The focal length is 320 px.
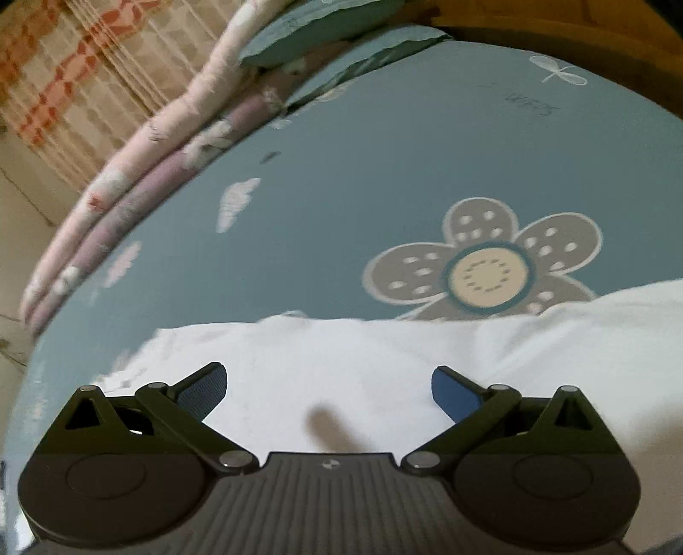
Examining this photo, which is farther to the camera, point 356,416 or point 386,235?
point 386,235

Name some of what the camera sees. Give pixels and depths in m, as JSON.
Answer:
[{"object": "blue flower-patterned sheet", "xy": [384, 171], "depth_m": 0.295}]

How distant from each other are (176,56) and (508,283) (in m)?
2.323

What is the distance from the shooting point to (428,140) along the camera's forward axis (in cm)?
29.3

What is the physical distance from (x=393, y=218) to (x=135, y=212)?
2.736 feet

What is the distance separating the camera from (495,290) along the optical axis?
16.8 cm

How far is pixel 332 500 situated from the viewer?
0.153 ft

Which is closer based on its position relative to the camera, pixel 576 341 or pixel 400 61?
pixel 576 341

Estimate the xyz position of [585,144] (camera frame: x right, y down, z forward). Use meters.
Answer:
(0.215, -0.126, 0.183)

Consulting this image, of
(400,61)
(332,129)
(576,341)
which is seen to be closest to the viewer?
(576,341)

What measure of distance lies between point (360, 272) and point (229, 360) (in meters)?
0.122

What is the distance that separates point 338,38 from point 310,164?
1.536 feet

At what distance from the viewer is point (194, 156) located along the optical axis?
71.6cm

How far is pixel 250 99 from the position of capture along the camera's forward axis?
66.1 cm

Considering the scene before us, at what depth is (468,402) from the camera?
9.6cm

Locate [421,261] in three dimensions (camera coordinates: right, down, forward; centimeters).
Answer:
(6.1, -2.2, 21.0)

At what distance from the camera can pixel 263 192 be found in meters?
0.407

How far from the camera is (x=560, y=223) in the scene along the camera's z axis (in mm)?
165
